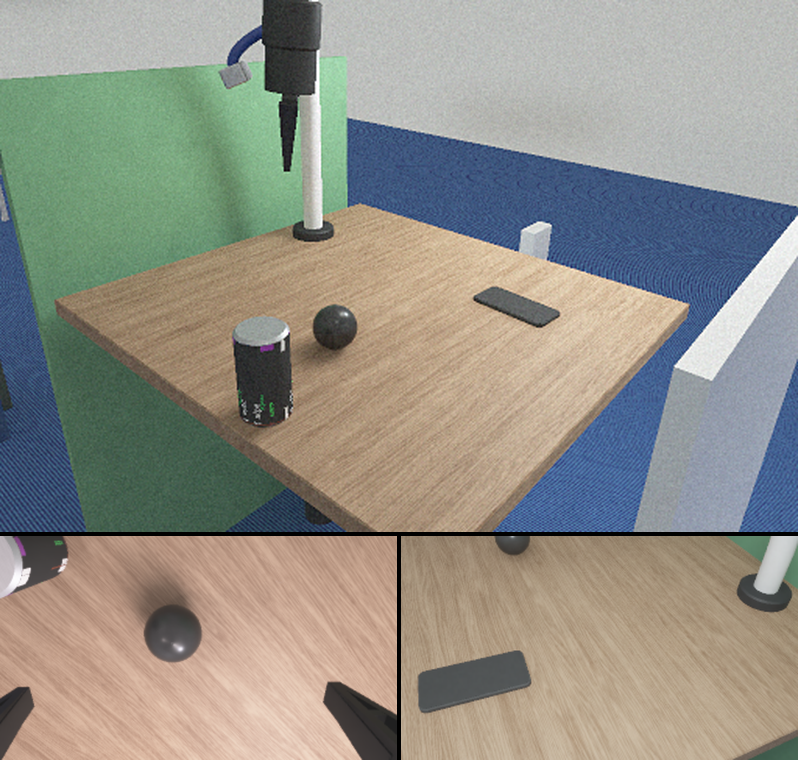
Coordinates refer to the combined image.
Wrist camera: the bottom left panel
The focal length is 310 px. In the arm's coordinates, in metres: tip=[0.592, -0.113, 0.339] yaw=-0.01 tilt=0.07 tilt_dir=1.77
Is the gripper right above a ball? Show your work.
Ball: at (172, 633)
Going straight down, the gripper lands at: (178, 577)
Gap right in the image ≈ -0.007 m
Gap up in the image ≈ -0.047 m
Image right, in the arm's axes = (cos(yaw), sin(yaw)) = (cos(-0.01), sin(-0.01)) = (1.000, -0.010)
Image up, in the arm's axes = (-sin(yaw), cos(yaw)) = (0.010, 1.000)
Move = gap right * image right + gap up * image up = -0.007 * (1.000, -0.010) + (-0.047) * (0.010, 1.000) = (-0.007, -0.047) m
Goal = tip + move = (0.592, -0.113) + (-0.007, -0.047) = (0.585, -0.160) m
Distance to move = sqrt((-0.007)^2 + (-0.047)^2) = 0.048 m
Lined up (within 0.02 m)? 0.048 >= 0.02, so no
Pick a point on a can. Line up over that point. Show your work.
Can: at (1, 554)
Going straight down, the gripper lands at: (178, 577)
Gap right in the image ≈ -0.138 m
Gap up in the image ≈ 0.039 m
Image right, in the arm's axes = (cos(yaw), sin(yaw)) = (cos(-0.01), sin(-0.01)) = (1.000, -0.010)
Image up, in the arm's axes = (-sin(yaw), cos(yaw)) = (0.010, 1.000)
Move = gap right * image right + gap up * image up = -0.138 * (1.000, -0.010) + 0.039 * (0.010, 1.000) = (-0.138, 0.040) m
Goal = tip + move = (0.592, -0.113) + (-0.138, 0.040) = (0.454, -0.073) m
Distance to move = sqrt((-0.138)^2 + 0.040^2) = 0.144 m
Already lined up (within 0.02 m)? 0.144 >= 0.02, so no
